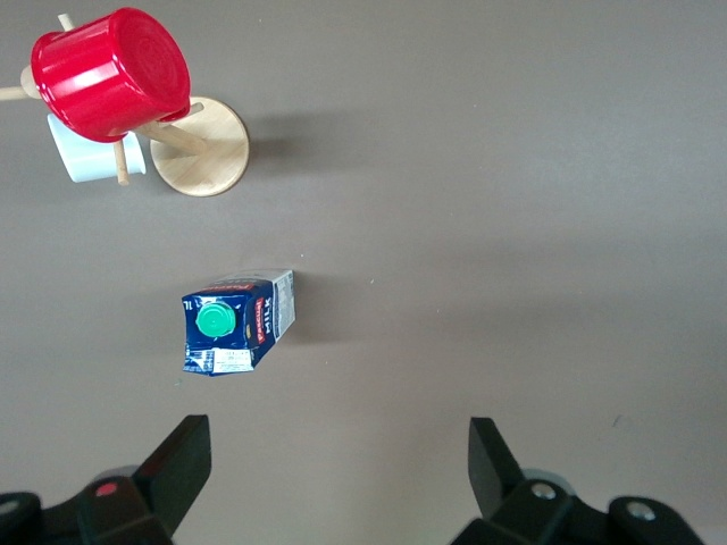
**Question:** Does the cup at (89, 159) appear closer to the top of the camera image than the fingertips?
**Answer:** Yes.

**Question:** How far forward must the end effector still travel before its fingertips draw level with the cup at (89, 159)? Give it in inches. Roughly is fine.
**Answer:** Around 10 inches forward.

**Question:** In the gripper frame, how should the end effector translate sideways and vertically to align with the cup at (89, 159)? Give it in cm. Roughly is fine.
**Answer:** Move 26 centimeters left and 15 centimeters up.

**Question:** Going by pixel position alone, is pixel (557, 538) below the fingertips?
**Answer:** Yes.

